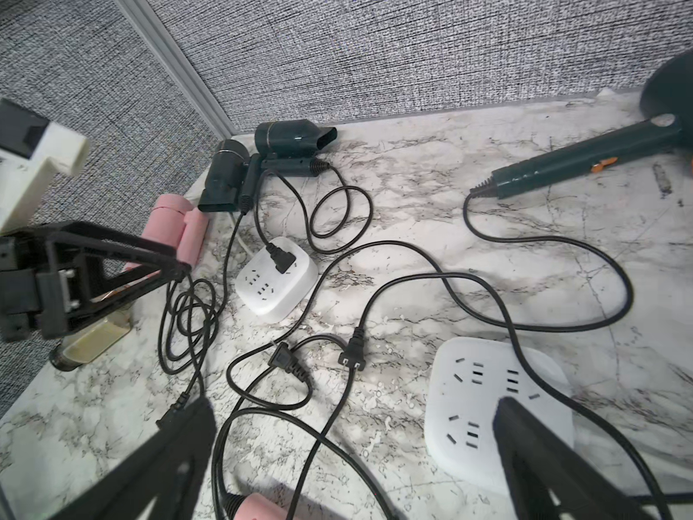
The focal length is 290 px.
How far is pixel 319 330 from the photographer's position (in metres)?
0.358

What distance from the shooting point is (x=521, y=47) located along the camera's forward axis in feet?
1.292

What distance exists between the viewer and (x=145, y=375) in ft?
1.410

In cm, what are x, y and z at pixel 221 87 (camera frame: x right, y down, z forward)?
(-31.5, -40.6, 73.4)

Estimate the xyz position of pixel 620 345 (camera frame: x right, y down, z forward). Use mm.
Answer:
(226, 65, 234)

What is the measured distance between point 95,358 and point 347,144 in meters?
0.549

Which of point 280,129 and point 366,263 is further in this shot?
point 280,129

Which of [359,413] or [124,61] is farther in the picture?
[124,61]

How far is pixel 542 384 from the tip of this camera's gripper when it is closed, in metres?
0.180

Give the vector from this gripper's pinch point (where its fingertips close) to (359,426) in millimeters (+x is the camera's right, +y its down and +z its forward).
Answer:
(9, 100, 185)

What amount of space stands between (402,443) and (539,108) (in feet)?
1.495

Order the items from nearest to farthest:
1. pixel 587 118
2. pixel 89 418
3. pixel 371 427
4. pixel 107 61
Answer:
1. pixel 371 427
2. pixel 587 118
3. pixel 89 418
4. pixel 107 61

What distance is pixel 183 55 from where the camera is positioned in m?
0.699

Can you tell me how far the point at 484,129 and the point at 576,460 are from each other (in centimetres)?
45.9

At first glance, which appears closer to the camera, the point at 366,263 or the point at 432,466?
the point at 432,466

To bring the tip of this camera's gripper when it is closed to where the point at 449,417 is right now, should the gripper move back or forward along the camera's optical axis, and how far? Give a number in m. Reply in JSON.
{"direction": "forward", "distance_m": 0.134}

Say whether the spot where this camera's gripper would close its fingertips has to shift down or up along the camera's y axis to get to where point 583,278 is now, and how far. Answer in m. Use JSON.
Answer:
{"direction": "up", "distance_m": 0.032}

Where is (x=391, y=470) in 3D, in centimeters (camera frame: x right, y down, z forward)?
(3.9, 16.9, 25.3)

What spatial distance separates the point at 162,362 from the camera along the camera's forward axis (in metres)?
0.425

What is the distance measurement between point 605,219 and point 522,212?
7.6cm

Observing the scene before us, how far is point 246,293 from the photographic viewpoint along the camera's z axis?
15.57 inches

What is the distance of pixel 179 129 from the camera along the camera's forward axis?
0.751 metres

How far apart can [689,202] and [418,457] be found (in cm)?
34.3

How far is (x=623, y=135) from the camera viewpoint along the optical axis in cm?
28.6

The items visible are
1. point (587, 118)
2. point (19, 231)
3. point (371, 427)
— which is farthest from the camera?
point (587, 118)

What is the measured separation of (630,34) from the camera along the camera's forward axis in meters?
0.338

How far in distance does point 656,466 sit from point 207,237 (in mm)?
625
